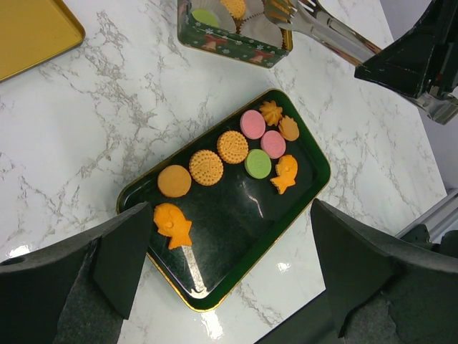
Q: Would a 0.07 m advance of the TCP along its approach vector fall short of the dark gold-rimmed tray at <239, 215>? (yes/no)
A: yes
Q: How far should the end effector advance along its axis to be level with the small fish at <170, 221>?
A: Approx. 0.088 m.
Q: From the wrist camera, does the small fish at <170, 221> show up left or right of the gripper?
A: From what I can see, left.
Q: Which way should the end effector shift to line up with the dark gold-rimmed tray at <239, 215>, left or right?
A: Right, that's it.
